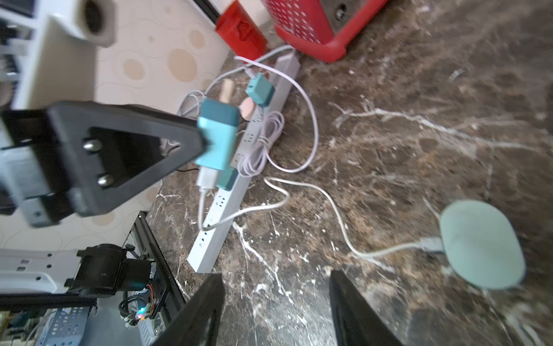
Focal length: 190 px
In this picture, how far from the camera is the spot at pixel (496, 333) (millimetres)? No need to be exact. Digits only.

140

please estimate depth for the spot at pixel (119, 115)
(in millimetres) No need to be exact. Digits only.

116

From the camera, how far is the spot at pixel (248, 266) (millimetres)? No need to be exact. Digits only.

304

Judge whether the spot at pixel (461, 311) lies more than 300 millimetres away from the camera. (yes/no)

no

How far back from the spot at pixel (450, 178) is the spot at pixel (259, 234) along the optical axis (millimetres)? No need to be exact. Digits only.

126

What is the distance between the camera and the spot at pixel (437, 285) (millimetres)? No need to be exact. Digits only.

167

